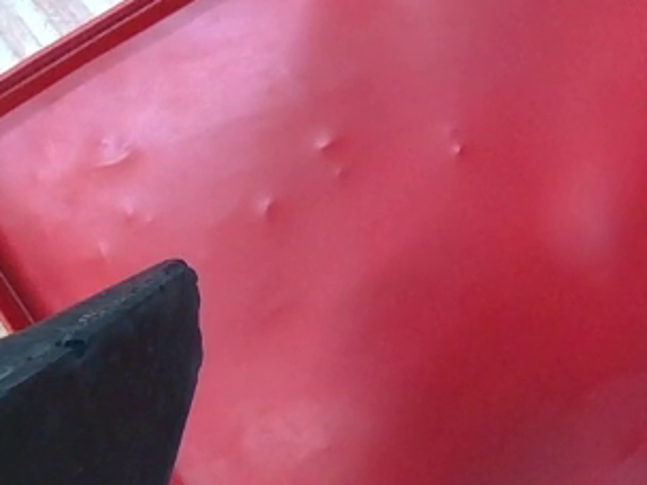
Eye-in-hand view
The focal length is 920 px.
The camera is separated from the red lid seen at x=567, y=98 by 20.3 cm.
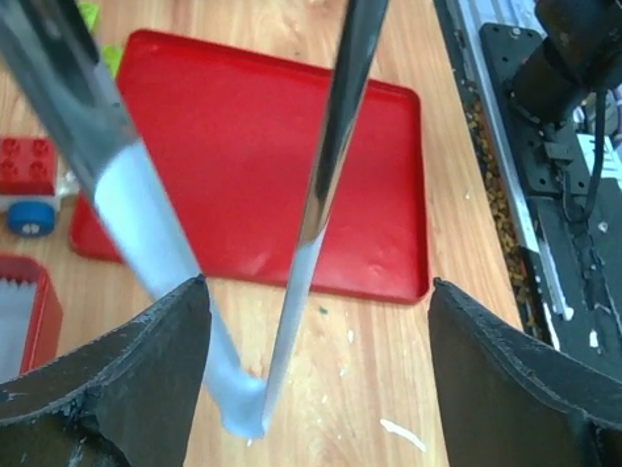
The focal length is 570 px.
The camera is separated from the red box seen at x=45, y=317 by 30.6 cm.
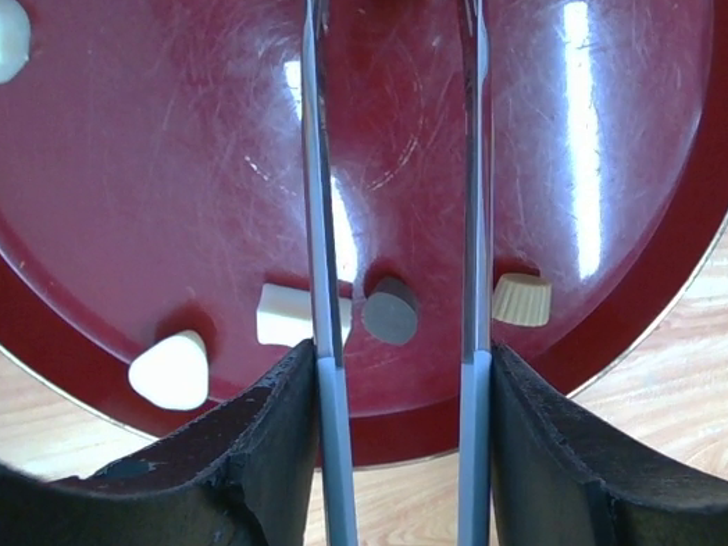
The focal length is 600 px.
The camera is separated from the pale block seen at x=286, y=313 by 23.4 cm.
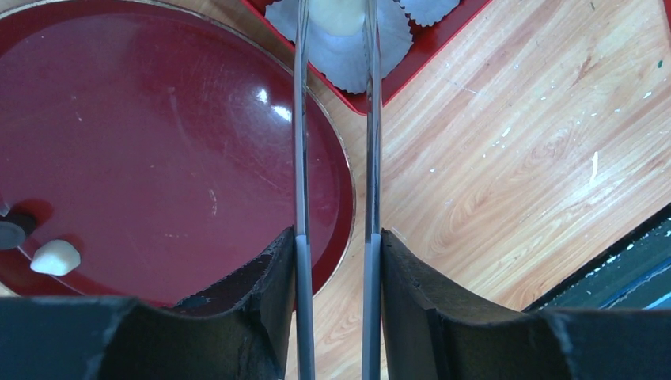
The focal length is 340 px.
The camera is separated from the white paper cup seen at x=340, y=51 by 23.8 cm.
